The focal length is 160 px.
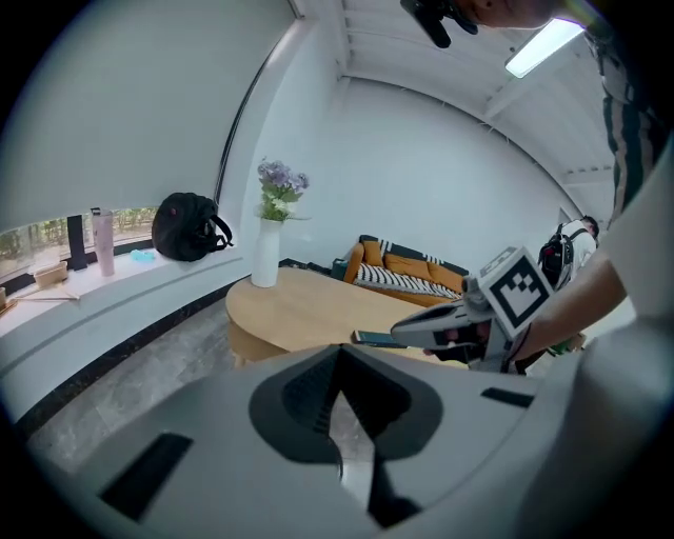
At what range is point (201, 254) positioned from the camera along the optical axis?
2.292 ft

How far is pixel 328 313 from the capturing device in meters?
0.502

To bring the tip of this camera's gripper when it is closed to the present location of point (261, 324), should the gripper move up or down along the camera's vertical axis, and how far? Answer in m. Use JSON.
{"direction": "down", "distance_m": 0.091}

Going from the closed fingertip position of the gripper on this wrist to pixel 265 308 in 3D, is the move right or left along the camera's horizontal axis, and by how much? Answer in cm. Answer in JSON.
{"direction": "left", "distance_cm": 21.4}

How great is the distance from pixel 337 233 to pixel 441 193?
137.6 cm

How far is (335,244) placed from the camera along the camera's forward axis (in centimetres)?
197.2

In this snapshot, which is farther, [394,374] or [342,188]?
[342,188]

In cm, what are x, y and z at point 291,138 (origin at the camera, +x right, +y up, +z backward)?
(-39.9, 112.9, -113.0)

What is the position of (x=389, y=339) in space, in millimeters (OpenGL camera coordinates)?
(148, -205, -418)

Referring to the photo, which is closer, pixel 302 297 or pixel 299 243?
pixel 302 297

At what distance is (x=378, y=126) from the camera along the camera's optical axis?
1503mm

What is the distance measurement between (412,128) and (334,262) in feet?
6.213

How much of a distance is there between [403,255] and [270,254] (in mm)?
1656

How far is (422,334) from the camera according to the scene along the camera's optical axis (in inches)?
6.45

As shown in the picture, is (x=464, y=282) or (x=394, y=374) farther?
(x=464, y=282)

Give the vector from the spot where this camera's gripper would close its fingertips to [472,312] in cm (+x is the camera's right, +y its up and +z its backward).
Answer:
(14.1, 0.4, -3.0)

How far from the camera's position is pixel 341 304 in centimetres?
58.1

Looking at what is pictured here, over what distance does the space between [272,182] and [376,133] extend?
186.8cm

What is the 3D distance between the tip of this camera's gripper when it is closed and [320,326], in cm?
34.3

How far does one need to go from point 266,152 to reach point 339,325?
124.0cm

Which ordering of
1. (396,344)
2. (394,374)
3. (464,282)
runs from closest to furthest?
(394,374) → (464,282) → (396,344)

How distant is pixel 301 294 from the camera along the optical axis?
22.40 inches

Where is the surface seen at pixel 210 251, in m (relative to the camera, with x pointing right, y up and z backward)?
(-0.741, 0.097, -0.782)

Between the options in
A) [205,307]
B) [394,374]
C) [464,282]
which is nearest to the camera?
[394,374]

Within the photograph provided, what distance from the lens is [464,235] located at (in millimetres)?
1675

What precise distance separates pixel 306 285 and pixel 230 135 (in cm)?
120.7

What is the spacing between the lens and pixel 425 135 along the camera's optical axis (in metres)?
1.437
